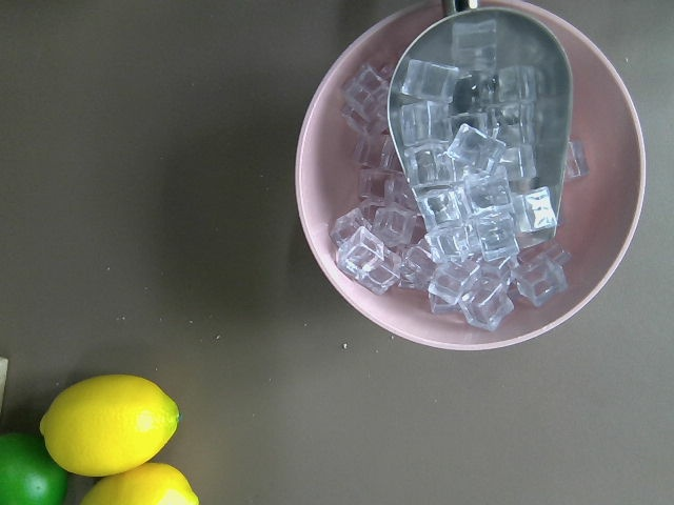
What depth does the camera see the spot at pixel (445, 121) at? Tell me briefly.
Maybe 28.4 cm.
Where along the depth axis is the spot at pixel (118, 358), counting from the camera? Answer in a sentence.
That's 37.7 cm.
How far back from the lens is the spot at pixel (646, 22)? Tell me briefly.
Somewhere near 36.6 cm.
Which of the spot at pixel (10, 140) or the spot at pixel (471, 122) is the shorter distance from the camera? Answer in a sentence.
I'd say the spot at pixel (471, 122).
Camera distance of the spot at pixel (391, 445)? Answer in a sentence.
The spot at pixel (391, 445) sits about 38.5 cm away.
